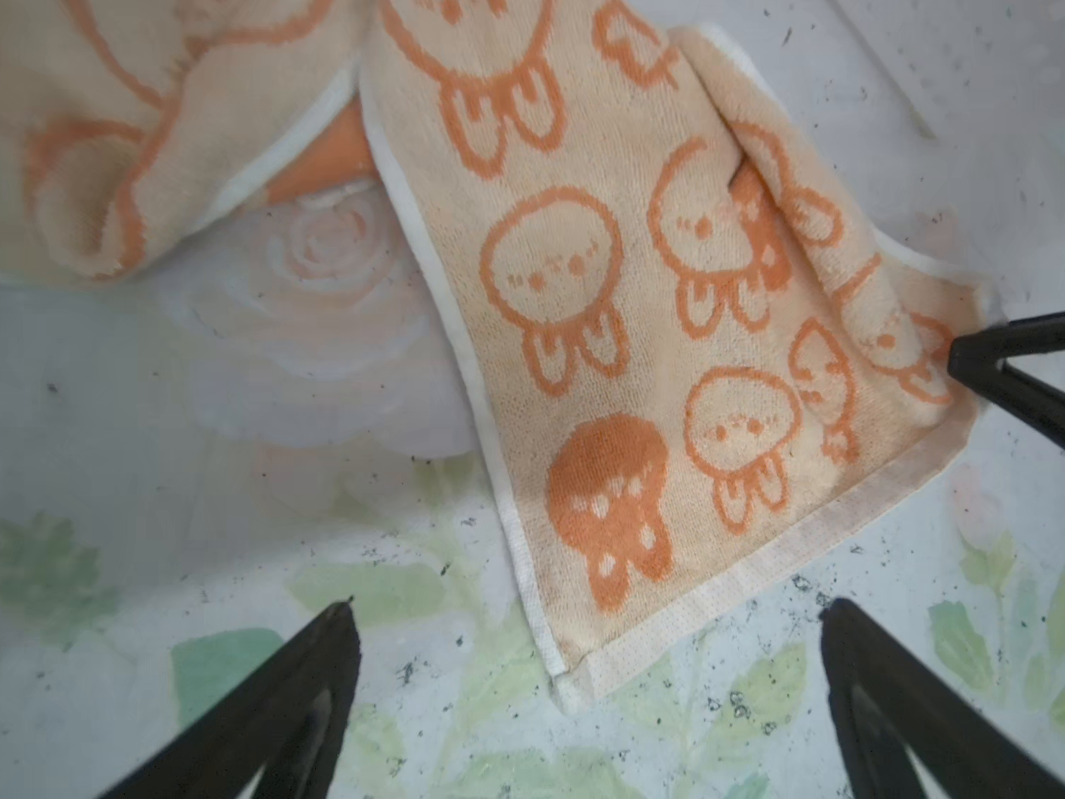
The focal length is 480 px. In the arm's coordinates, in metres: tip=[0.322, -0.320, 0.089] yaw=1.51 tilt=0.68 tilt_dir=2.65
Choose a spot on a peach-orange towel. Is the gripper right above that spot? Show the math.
Peach-orange towel: pixel (594, 304)
Going straight down, the gripper lands at: (520, 550)
Offset right in the picture ≈ 0.024 m
Offset up in the picture ≈ 0.082 m
Picture right, in the arm's axes = (cos(yaw), sin(yaw)) = (cos(1.51), sin(1.51)) = (0.061, 0.998)
Picture up, in the arm's axes = (-sin(yaw), cos(yaw)) = (-0.998, 0.061)
Move = offset right × picture right + offset up × picture up = 0.024 × (0.061, 0.998) + 0.082 × (-0.998, 0.061) = (-0.080, 0.029) m
Target = tip + move = (0.322, -0.320) + (-0.080, 0.029) = (0.242, -0.291) m
Length of the move = √((-0.080)² + 0.029²) = 0.085 m
Lined up (within 0.02 m)? 0.085 ≥ 0.02, so no
